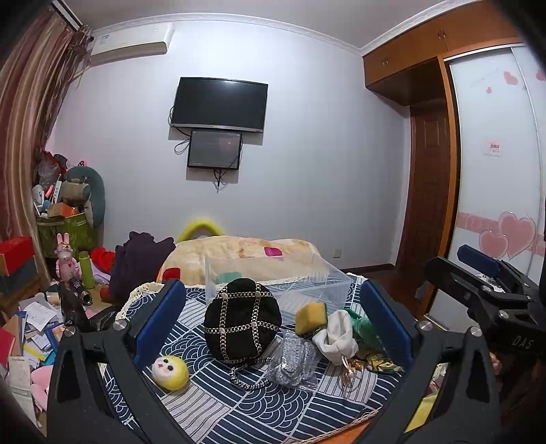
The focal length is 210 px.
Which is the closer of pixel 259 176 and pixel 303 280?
pixel 303 280

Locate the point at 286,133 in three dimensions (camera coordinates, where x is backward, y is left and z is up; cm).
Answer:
(-164.7, -11.1, 73.0)

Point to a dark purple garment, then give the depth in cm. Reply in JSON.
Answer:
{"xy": [137, 263], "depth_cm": 67.1}

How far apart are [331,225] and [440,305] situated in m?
1.228

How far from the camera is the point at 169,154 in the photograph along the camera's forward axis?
4.704 ft

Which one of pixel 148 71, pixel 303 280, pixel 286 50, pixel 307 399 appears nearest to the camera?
pixel 307 399

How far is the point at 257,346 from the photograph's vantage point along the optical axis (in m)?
0.234

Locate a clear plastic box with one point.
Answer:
(307, 283)

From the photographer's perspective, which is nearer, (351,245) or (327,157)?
(327,157)

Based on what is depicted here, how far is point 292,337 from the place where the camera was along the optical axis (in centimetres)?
25.3

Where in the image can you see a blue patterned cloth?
(239, 403)

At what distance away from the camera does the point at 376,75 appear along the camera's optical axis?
156.2cm

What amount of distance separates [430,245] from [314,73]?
6.667 ft

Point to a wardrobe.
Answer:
[495, 171]

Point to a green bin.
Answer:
[65, 232]

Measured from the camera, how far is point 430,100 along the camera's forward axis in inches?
59.94

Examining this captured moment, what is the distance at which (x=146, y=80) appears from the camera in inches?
47.93

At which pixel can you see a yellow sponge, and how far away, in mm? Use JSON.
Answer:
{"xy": [311, 318], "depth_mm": 270}

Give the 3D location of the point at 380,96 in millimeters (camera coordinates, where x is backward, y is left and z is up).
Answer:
(-1821, -1193, 1388)

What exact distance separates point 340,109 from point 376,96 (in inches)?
22.90

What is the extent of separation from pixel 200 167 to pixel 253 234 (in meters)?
0.689

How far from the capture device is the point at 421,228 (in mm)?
1845

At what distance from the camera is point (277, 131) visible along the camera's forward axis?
1.624 meters
